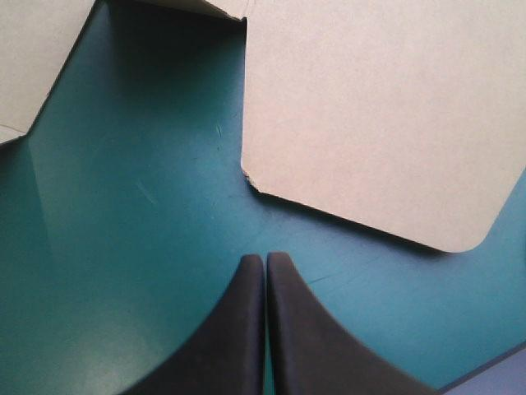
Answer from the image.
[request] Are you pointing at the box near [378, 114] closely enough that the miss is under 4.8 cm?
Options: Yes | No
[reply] No
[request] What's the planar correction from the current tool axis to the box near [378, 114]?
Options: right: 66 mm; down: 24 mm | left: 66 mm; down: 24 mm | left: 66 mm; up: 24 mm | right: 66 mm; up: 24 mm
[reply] right: 66 mm; up: 24 mm
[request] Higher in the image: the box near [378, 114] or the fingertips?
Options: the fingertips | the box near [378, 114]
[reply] the box near [378, 114]
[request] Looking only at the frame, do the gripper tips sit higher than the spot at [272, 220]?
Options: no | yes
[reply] no
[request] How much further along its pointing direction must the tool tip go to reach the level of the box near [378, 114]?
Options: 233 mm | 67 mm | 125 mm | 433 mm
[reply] 125 mm
